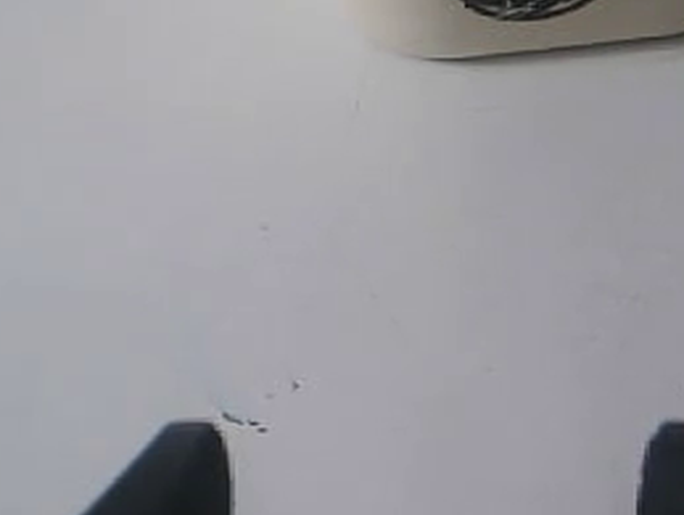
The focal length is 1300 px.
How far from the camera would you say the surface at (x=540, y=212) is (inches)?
Its depth is about 14.6 in.
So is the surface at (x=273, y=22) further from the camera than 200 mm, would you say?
yep
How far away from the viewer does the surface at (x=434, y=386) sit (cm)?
32.4 cm or so.
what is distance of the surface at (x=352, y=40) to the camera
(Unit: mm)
Roughly 460 mm.
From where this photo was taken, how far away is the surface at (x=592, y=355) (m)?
0.324 m or so.
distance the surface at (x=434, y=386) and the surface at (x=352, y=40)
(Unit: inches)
I get 6.9 in.
